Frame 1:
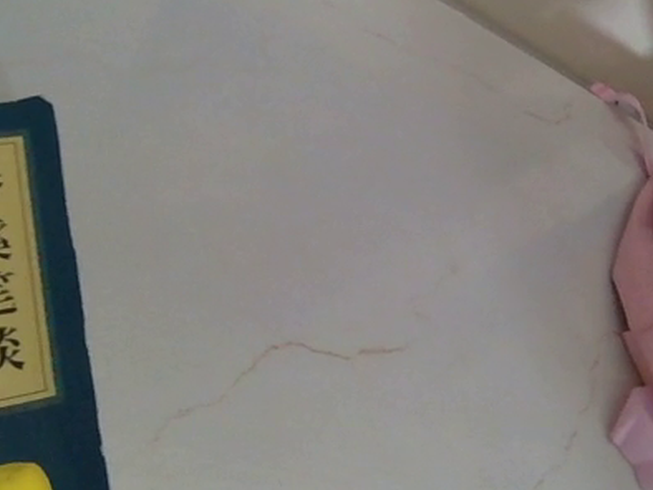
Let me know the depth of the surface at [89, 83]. It's roughly 285 mm from the lens.
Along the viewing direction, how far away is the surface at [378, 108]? I'd estimate 382 mm.
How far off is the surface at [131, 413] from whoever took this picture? I'd estimate 234 mm.
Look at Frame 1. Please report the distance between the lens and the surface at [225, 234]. About 288 mm.
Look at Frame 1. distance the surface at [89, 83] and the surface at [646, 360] The distance is about 345 mm.
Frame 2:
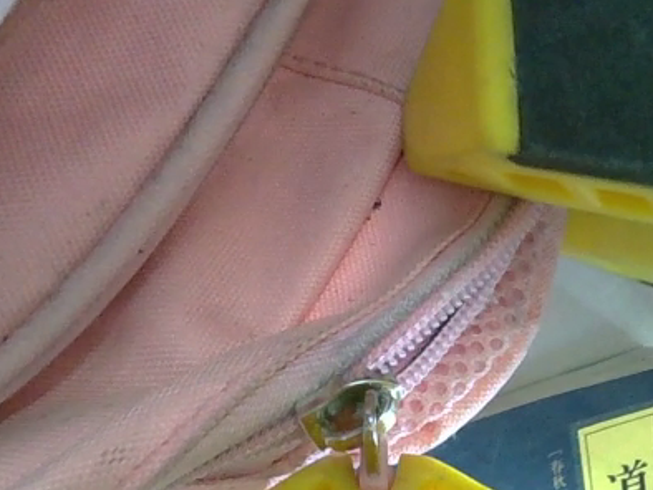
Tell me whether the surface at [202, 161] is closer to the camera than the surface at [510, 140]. no
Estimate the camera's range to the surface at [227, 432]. The surface at [227, 432] sits about 107 mm away.
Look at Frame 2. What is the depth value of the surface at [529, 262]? The depth is 118 mm.
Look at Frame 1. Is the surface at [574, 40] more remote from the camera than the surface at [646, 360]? yes
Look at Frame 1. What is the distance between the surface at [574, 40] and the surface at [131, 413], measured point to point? approx 489 mm
